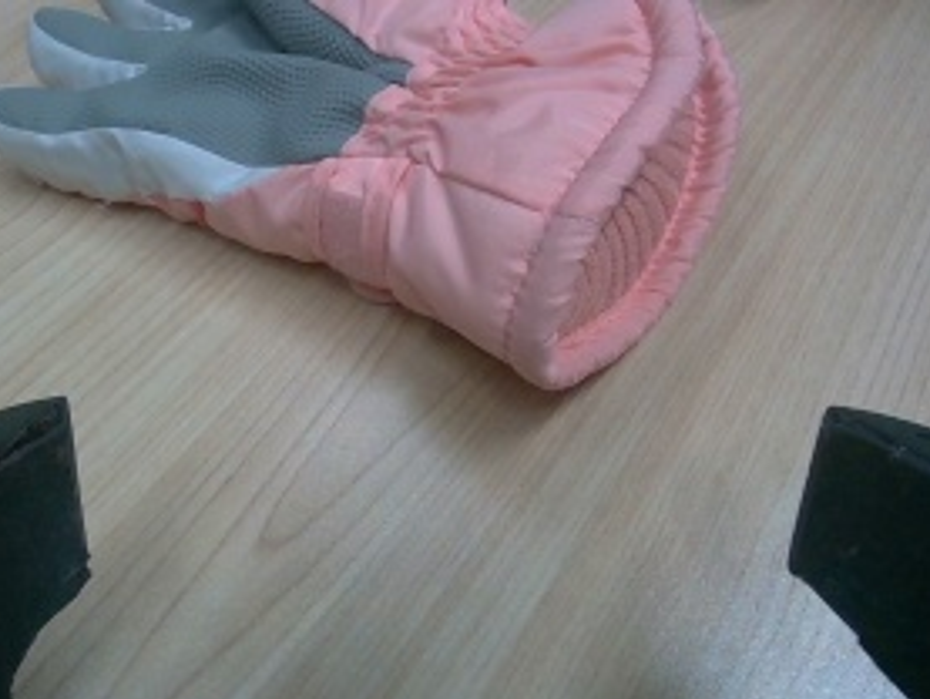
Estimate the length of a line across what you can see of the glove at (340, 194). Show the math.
Real size ≈ 15.9 cm
Edges: (92, 194), (720, 194)
Size in pixels = 720 - 92 = 628 px
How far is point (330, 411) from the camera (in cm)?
15.4
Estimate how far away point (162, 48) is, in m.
0.20
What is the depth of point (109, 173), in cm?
19.2
